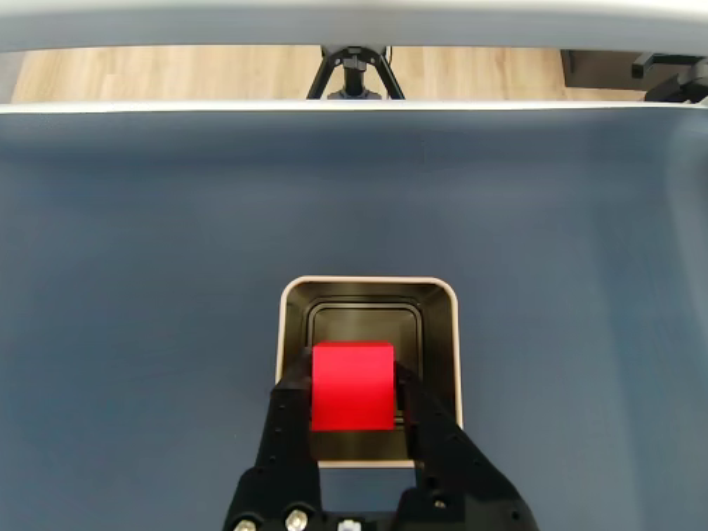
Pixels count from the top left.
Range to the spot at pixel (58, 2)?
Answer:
Around 15.6cm.
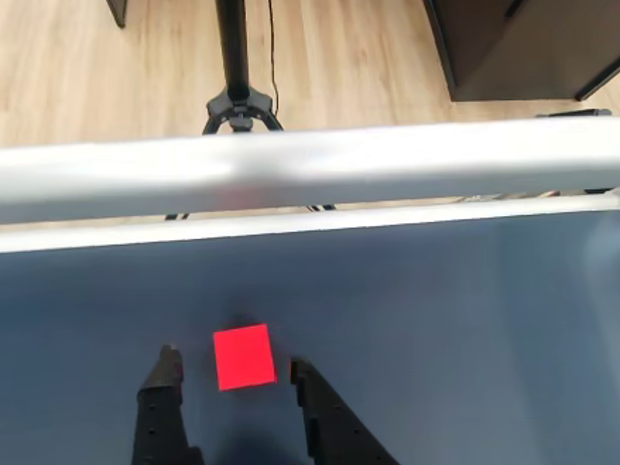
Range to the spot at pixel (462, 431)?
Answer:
Around 18.1cm.
